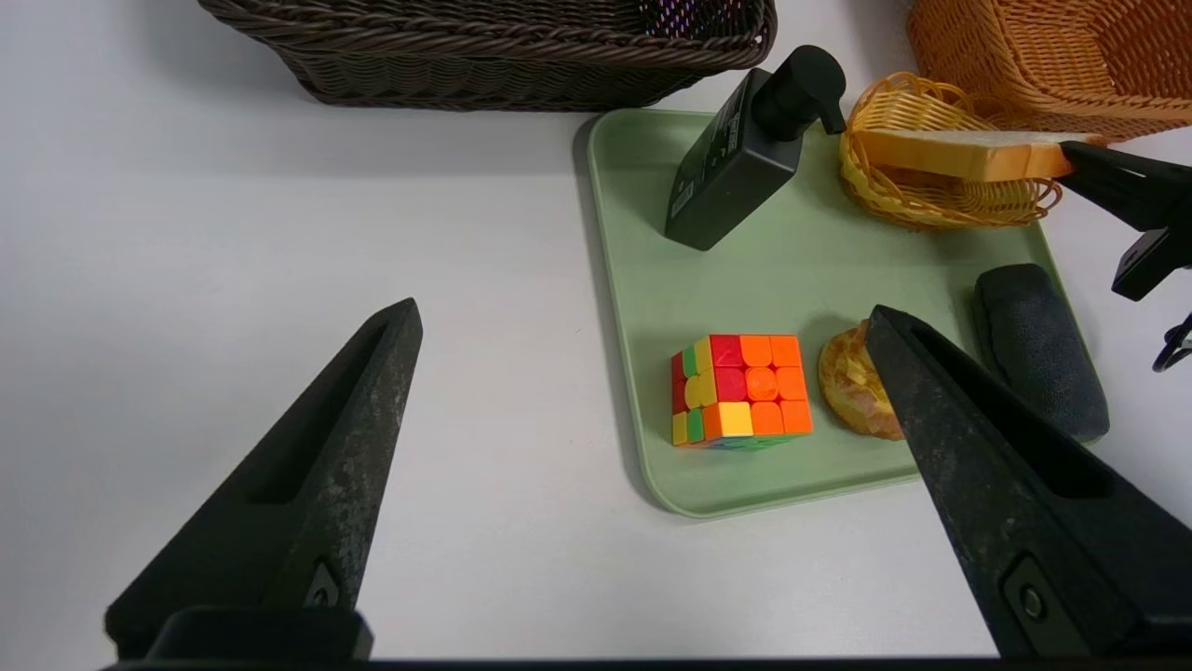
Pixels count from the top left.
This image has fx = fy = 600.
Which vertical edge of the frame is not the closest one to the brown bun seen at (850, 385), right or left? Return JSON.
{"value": "left"}
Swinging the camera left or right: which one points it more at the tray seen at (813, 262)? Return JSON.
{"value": "right"}
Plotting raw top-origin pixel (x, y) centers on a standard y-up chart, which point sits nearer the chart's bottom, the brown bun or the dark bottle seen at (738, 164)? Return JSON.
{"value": "the dark bottle"}
